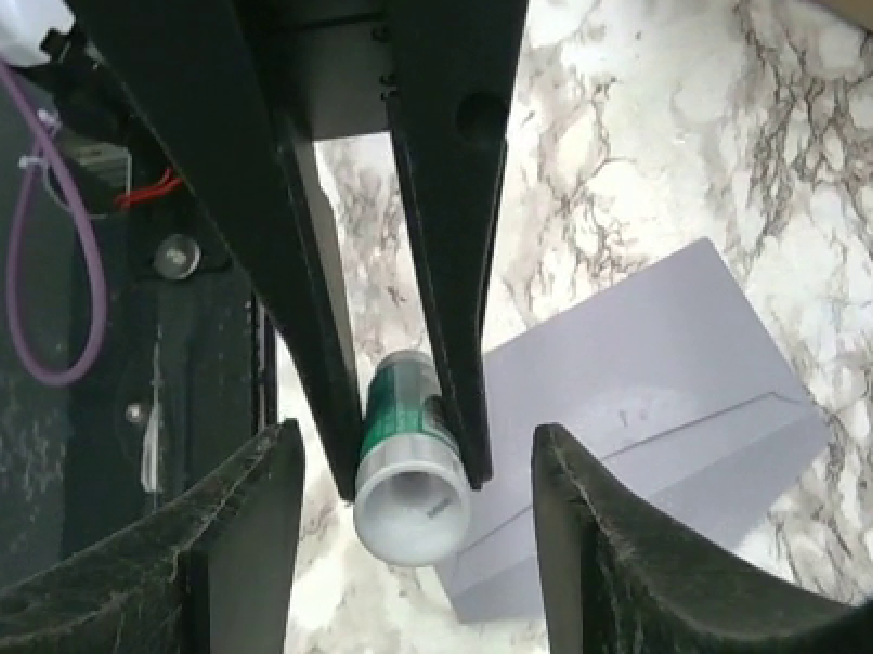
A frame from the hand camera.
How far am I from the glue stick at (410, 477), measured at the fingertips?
0.3in.

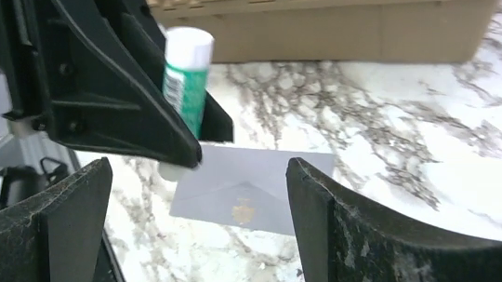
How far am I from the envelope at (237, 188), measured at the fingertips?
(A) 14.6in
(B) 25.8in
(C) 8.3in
A

